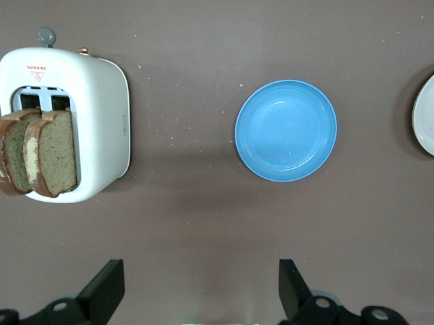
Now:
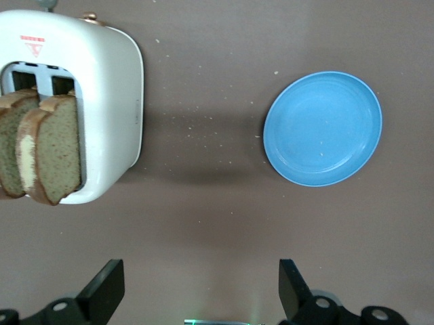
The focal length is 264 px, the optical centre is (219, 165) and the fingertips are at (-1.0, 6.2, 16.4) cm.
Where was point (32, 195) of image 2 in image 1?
[35, 187]
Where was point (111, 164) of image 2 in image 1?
[102, 167]
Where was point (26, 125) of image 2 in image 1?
[31, 130]
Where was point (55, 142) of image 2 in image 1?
[54, 145]
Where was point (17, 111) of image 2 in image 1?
[24, 123]
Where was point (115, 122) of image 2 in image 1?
[104, 131]
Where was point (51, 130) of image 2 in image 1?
[51, 135]
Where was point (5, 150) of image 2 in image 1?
[15, 153]
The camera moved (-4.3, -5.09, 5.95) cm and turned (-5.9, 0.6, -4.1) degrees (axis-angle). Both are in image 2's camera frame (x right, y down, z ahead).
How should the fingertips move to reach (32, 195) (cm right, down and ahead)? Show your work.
In image 1: (35, 187)
Lens distortion: small
Without the rotation = (35, 187) rotated by (5.9, -0.6, 4.1) degrees = (31, 146)
Disparity in y = 146 − 195 = -49 px
Pixels from centre = 146 − 165 = -19 px
Depth = (focal length × move down − pixels from centre × move ahead) ÷ disparity = (264 × (-5.09) − (-19) × 5.95) ÷ (-49) = (-1343.76 − (-113.05)) ÷ (-49) = -1230.71 ÷ (-49) = 25.1 cm
Right of the camera = (x − centre x) × depth ÷ focal length = (32 − 219) × 25.1 ÷ 264 = -17.8 cm
Down from the camera = (y − centre y) × depth ÷ focal length = (195 − 165) × 25.1 ÷ 264 = 2.9 cm
From the fingertips = (right, down, depth) − fingertips = (-17.8, 2.9, 25.1) − (-1.0, 6.2, 16.4) = (-16.8, -3.3, 8.7) cm
Would closing now pinch that exact spot? no
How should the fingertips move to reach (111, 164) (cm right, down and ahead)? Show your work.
In image 1: (102, 167)
Lens distortion: small
Without the rotation = (102, 167) rotated by (5.9, -0.6, 4.1) degrees = (99, 131)
Disparity in y = 131 − 164 = -33 px
Pixels from centre = 131 − 165 = -34 px
Depth = (focal length × move down − pixels from centre × move ahead) ÷ disparity = (264 × (-5.09) − (-34) × 5.95) ÷ (-33) = (-1343.76 − (-202.3)) ÷ (-33) = -1141.46 ÷ (-33) = 34.6 cm
Right of the camera = (x − centre x) × depth ÷ focal length = (111 − 219) × 34.6 ÷ 264 = -14.2 cm
Down from the camera = (y − centre y) × depth ÷ focal length = (164 − 165) × 34.6 ÷ 264 = -0.1 cm
From the fingertips = (right, down, depth) − fingertips = (-14.2, -0.1, 34.6) − (-1.0, 6.2, 16.4) = (-13.2, -6.3, 18.2) cm
Would closing now pinch that exact spot? no
